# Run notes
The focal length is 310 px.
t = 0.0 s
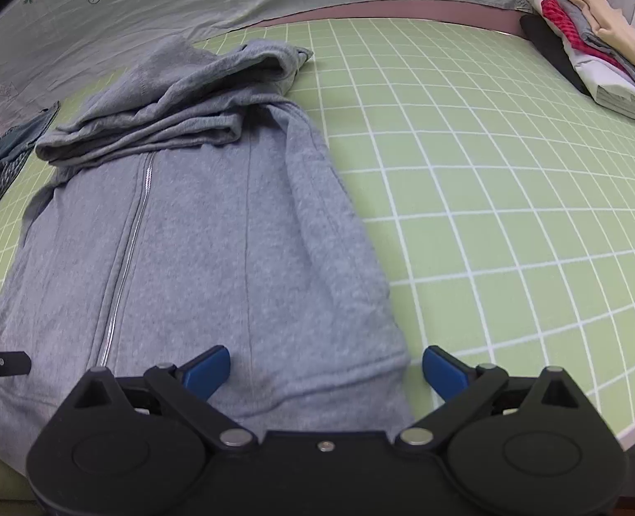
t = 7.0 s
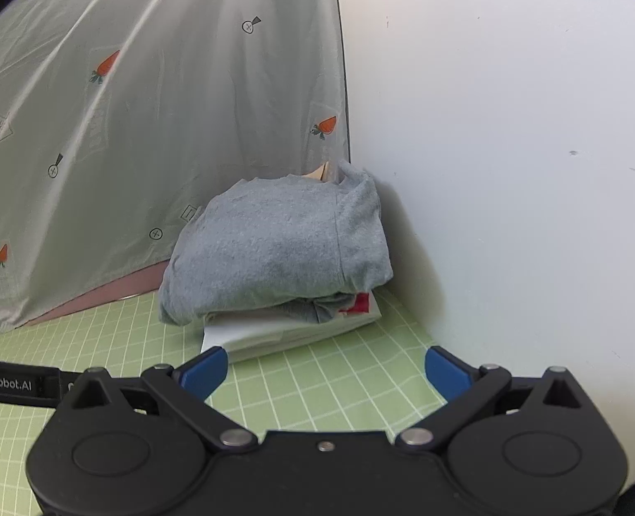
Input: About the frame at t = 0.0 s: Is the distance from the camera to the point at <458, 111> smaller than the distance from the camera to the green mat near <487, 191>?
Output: Nope.
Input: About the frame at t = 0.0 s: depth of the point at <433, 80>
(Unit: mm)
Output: Maybe 318 mm.
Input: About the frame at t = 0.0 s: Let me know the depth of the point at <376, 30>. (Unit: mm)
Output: That's 412 mm.
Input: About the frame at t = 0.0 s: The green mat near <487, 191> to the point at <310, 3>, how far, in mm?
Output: ~502 mm
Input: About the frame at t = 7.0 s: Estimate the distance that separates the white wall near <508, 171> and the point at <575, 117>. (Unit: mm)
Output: Just about 92 mm.
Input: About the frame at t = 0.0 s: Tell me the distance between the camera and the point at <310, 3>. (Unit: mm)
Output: Close to 433 mm.
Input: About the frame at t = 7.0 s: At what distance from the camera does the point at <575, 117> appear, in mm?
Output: Around 150 mm.
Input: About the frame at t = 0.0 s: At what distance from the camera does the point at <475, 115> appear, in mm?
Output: The camera is 281 mm from the point at <475, 115>.
